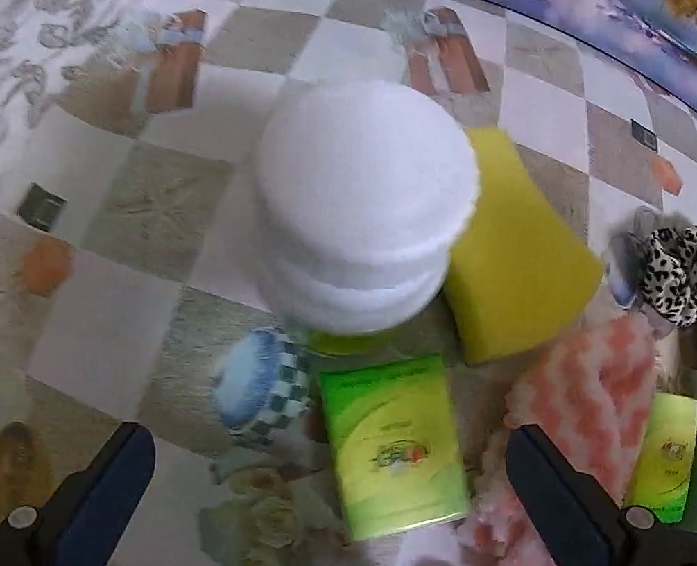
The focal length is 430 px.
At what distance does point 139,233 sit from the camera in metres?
0.184

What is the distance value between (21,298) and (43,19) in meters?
0.277

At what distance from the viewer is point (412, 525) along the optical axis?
5.27 inches

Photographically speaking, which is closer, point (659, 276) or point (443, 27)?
point (659, 276)

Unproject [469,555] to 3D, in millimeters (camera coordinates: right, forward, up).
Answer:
(54, 150, -116)

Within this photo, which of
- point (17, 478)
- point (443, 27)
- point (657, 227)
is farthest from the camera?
point (443, 27)

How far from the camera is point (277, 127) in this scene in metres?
0.088

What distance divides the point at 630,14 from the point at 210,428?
39.6 centimetres

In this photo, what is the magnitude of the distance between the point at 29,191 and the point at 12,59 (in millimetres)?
182

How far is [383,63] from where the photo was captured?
233mm

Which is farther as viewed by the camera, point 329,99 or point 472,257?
point 472,257

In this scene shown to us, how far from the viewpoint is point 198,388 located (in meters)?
0.165

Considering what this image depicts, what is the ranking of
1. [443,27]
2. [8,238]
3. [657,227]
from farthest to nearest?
[443,27] → [657,227] → [8,238]

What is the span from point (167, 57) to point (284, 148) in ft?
0.651

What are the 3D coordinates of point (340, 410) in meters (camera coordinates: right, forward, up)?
(-0.003, 0.146, -0.045)

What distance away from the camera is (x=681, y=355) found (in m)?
0.187

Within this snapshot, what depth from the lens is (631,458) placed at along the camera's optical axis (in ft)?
0.449

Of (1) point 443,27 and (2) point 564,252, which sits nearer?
(2) point 564,252

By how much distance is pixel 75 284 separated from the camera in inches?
6.75

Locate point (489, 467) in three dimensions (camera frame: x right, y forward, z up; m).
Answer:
(0.058, 0.153, -0.073)

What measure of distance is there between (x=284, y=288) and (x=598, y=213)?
0.631 ft

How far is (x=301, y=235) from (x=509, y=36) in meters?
0.273

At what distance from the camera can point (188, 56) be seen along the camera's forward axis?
223 millimetres
